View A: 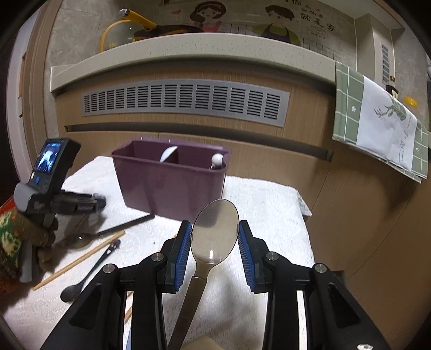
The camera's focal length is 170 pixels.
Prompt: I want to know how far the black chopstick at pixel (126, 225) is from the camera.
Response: The camera is 23.8 cm from the black chopstick at pixel (126, 225).

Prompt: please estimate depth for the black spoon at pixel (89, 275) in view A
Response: Estimated at 15.0 cm.

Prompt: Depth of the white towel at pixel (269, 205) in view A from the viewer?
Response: That's 32.0 cm.

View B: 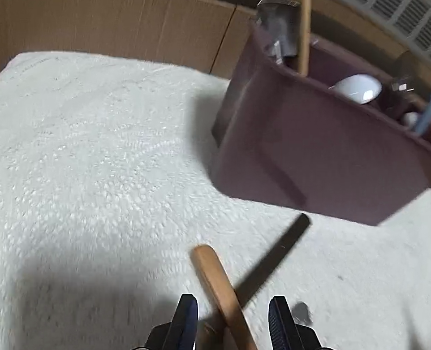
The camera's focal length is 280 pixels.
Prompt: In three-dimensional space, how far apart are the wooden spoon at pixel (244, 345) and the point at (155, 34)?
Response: approx 29.4 cm

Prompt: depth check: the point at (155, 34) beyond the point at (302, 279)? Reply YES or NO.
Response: YES

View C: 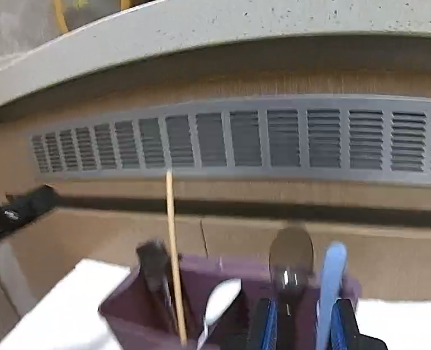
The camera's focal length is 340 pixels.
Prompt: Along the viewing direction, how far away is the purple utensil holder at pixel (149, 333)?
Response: 21.6 cm, roughly.

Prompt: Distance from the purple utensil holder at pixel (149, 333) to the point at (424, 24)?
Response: I'd say 30.0 cm.

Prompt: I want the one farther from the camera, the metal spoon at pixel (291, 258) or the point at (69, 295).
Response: The point at (69, 295), it's more distant.

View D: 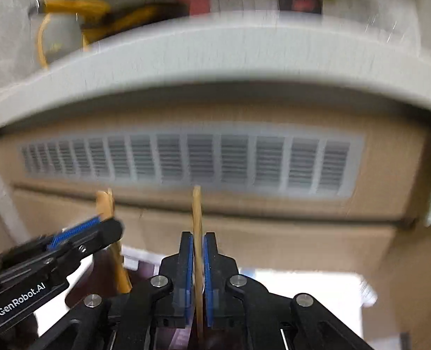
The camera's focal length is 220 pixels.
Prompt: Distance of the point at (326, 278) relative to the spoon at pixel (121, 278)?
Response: roughly 29.3 cm

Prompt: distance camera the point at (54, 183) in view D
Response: Roughly 32.7 cm from the viewpoint.

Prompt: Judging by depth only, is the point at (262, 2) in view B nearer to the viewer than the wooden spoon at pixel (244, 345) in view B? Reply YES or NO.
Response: NO

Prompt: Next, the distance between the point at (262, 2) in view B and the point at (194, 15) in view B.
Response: Looks like 12.4 cm.

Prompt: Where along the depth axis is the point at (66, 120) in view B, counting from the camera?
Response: The point at (66, 120) in view B sits about 19.8 cm away.

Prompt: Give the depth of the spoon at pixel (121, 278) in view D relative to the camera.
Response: That's 19.9 cm.

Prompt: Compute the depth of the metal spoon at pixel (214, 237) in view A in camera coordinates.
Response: It's about 12.1 cm away.

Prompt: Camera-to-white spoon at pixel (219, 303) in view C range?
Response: It's about 23.9 cm away.

